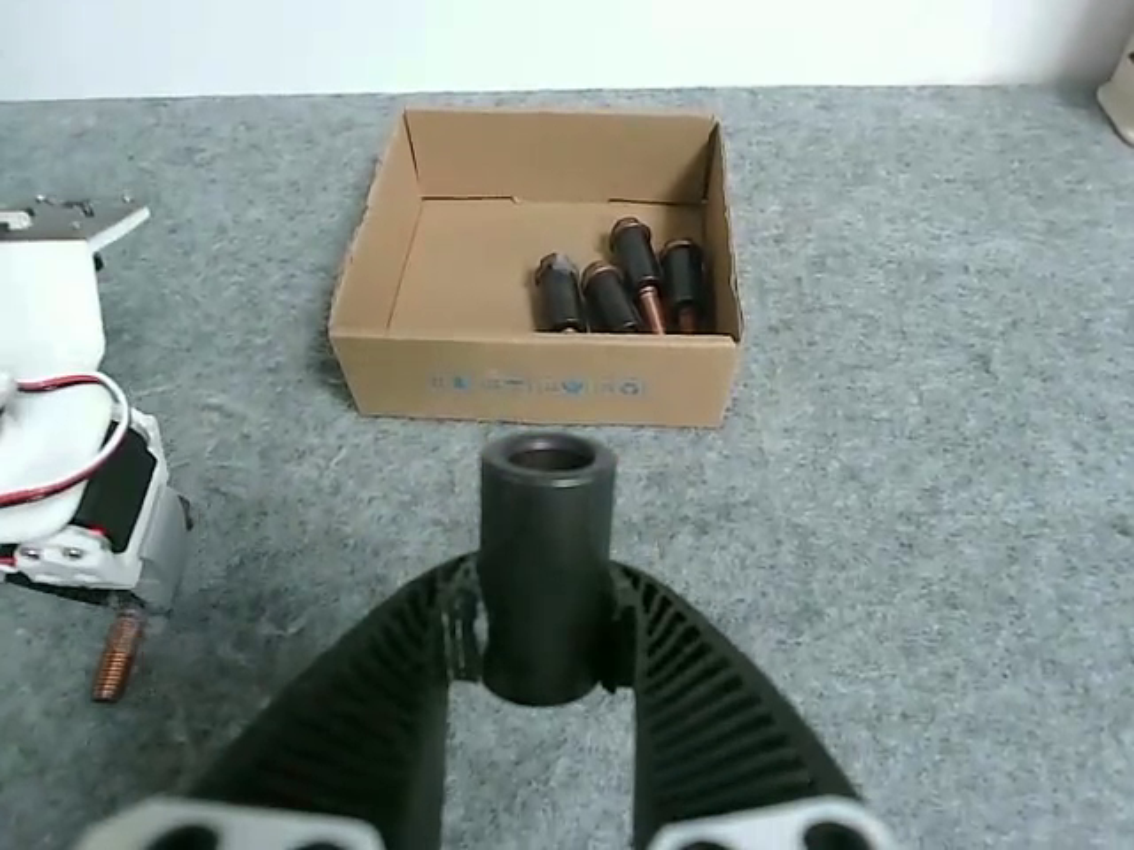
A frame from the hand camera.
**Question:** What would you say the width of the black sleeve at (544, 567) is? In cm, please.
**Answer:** Maybe 2 cm.

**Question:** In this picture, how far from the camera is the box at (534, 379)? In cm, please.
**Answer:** That's 31 cm.

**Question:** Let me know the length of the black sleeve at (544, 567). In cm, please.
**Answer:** It's about 4 cm long.

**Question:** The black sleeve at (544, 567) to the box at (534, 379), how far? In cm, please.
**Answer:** My estimate is 21 cm.

